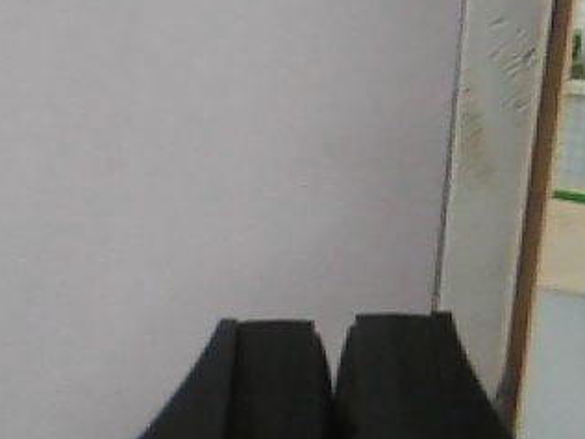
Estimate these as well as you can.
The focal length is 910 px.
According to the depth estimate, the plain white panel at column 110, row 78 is 44.9 cm from the camera.
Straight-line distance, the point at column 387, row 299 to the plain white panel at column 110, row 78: 17.2 cm.
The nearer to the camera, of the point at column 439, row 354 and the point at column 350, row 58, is the point at column 439, row 354.
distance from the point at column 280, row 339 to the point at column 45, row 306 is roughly 41.6 cm
